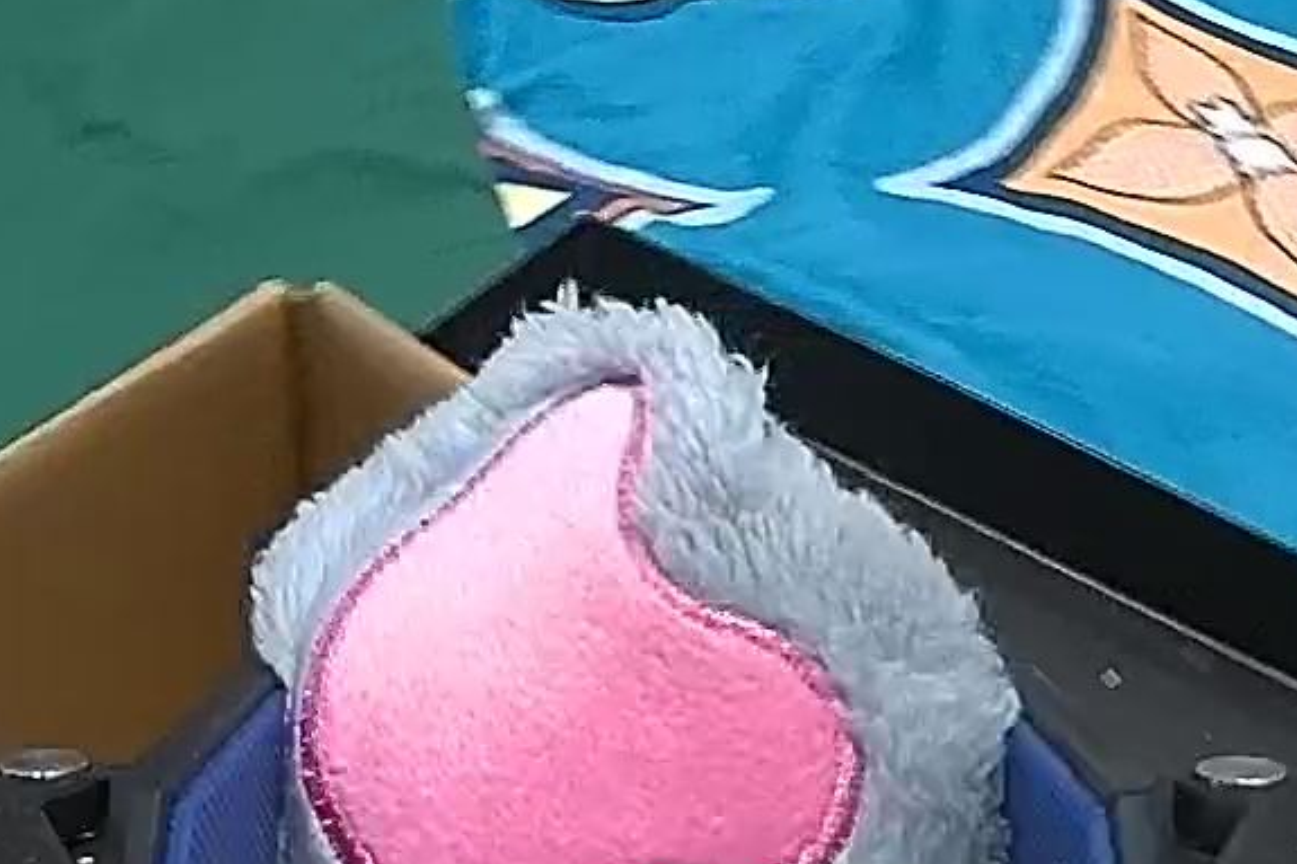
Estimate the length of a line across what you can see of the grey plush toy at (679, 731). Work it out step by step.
True span ≈ 5.2 cm
Endpoints: (300, 791), (1009, 680)
Apparent span = sqrt((1009 - 300)^2 + (791 - 680)^2) = 718 px
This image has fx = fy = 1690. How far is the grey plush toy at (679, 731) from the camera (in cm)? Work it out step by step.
Distance from the camera = focal length * true span / apparent span = 1690 * 5.2 / 718 = 12.2 cm
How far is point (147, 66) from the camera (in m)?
0.50
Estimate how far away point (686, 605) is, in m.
0.12
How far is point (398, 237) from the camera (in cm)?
45.1
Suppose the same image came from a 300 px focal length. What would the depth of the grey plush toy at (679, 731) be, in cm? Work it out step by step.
Distance from the camera = focal length * true span / apparent span = 300 * 5.2 / 718 = 2.2 cm
